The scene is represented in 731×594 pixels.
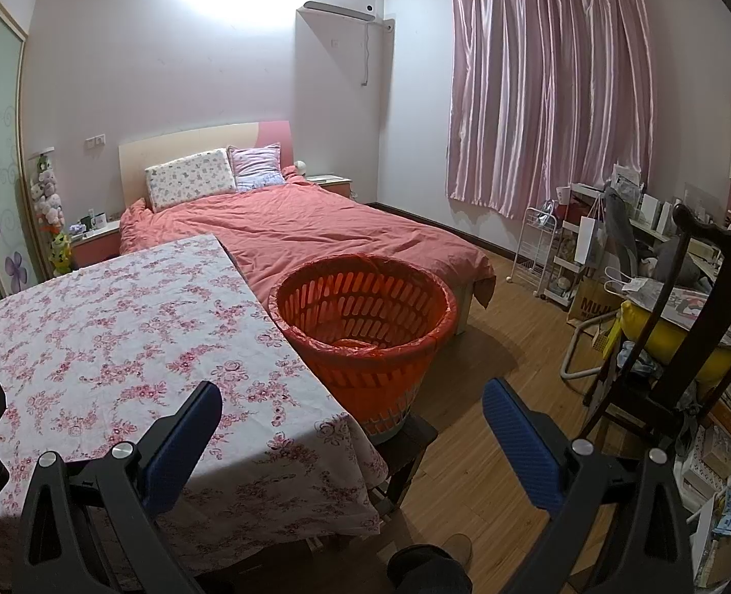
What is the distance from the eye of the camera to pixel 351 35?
2.42 meters

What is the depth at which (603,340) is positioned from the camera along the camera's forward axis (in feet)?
4.72

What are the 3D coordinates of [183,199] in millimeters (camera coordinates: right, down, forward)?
(-1292, -692, 1904)

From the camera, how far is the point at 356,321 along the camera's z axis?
628 millimetres

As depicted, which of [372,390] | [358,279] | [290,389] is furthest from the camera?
[358,279]

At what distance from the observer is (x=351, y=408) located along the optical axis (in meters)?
0.40

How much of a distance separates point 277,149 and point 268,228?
1.32m

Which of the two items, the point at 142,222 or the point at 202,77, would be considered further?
the point at 202,77

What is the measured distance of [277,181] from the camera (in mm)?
2307

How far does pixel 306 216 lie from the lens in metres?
1.68

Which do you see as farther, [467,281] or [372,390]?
[467,281]

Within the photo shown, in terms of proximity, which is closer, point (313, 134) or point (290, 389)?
point (290, 389)

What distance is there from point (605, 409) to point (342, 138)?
10.186 ft

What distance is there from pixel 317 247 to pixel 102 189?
1.96 m

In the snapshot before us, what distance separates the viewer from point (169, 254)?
554 millimetres

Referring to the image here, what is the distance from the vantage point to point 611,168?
1.51 meters

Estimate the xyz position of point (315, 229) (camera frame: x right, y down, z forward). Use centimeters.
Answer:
(-24.2, -32.7, 149.1)

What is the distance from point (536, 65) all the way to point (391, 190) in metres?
2.05

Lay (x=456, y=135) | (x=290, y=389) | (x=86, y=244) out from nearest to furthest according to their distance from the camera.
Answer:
(x=290, y=389) → (x=86, y=244) → (x=456, y=135)

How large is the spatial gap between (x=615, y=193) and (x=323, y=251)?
4.031 feet

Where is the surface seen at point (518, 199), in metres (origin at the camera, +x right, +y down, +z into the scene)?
(1.212, -0.762, 2.194)

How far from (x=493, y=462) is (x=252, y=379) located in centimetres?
98.8

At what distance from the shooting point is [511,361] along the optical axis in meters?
1.41
